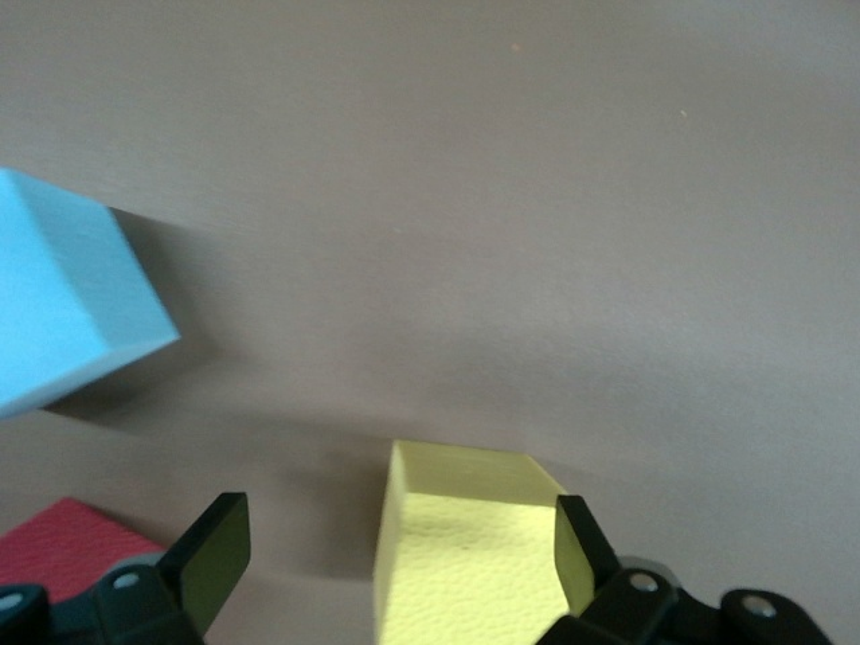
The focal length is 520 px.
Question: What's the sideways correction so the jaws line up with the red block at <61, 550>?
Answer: Left: 4.7 in.

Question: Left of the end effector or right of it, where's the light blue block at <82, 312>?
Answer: Left.

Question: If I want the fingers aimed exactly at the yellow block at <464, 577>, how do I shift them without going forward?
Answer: Right: 0.8 in, down: 0.6 in.

